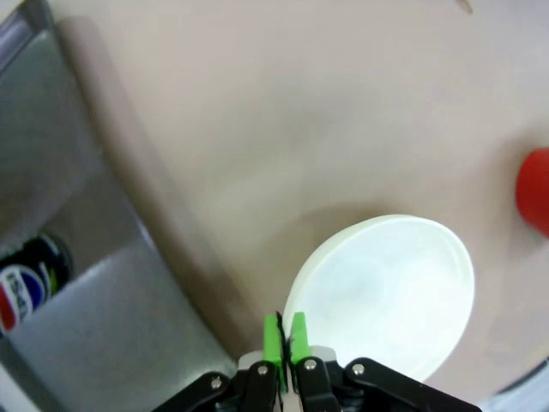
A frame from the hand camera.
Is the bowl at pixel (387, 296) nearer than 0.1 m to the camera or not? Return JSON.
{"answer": false}

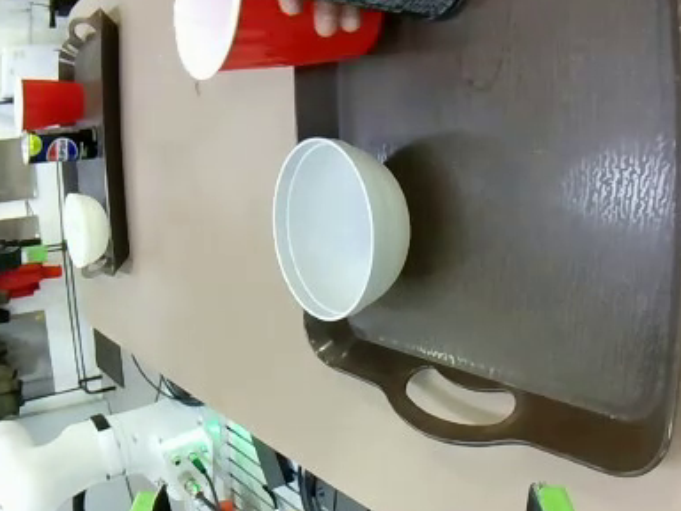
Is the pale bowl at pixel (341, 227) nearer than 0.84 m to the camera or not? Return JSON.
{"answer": true}

